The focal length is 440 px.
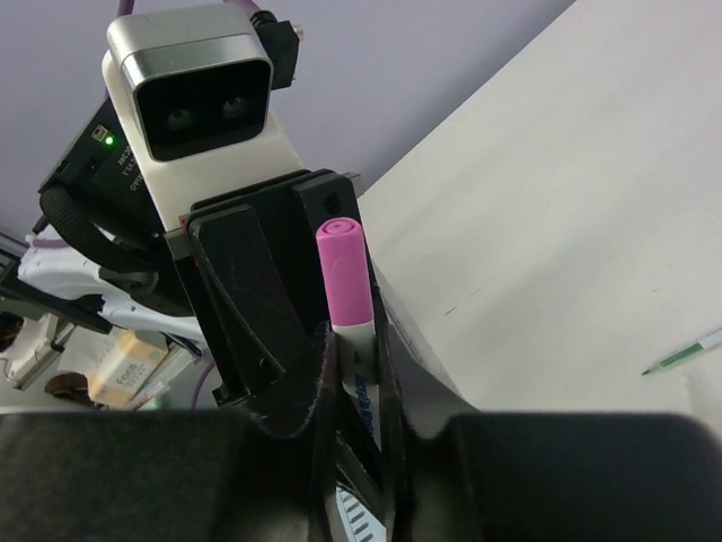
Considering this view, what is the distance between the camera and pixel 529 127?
55.7 centimetres

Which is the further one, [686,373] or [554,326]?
[554,326]

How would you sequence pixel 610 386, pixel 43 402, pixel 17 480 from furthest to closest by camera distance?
pixel 43 402
pixel 610 386
pixel 17 480

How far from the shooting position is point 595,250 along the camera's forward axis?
1.402 feet

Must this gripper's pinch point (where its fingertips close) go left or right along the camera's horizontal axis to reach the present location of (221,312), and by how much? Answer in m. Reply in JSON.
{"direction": "left", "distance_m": 0.049}

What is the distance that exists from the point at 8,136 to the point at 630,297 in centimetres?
68.3

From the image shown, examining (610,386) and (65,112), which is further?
(65,112)

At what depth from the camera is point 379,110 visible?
0.661m

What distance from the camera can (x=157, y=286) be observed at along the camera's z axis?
0.851 feet

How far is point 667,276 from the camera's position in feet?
1.240

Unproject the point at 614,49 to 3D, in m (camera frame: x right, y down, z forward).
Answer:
(0.306, -0.279, 0.538)

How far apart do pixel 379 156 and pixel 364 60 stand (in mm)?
147

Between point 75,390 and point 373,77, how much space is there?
1.397m

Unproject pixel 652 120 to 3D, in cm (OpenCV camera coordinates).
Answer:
(30.2, -16.4, 46.0)

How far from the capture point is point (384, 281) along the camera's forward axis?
56.9 centimetres

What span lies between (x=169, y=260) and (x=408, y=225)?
391mm

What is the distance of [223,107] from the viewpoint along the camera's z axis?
0.142 m

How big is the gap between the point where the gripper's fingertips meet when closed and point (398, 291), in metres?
0.402

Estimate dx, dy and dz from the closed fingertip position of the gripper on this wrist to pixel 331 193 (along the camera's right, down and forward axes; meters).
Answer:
(-0.011, -0.049, 0.010)

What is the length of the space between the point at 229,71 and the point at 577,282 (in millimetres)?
386

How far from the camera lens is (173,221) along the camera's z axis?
15.9 centimetres

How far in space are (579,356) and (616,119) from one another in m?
0.279

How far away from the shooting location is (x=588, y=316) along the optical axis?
400 mm

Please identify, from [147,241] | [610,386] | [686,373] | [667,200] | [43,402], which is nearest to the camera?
[147,241]

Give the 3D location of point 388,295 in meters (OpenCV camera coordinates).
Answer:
(0.029, 0.024, 0.553)

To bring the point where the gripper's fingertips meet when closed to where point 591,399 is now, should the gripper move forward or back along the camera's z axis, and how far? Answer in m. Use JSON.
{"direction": "forward", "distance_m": 0.216}
